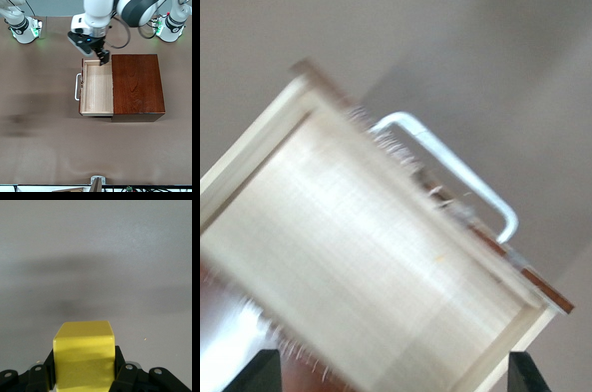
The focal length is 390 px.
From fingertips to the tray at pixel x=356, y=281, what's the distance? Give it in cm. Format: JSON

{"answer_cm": 24}

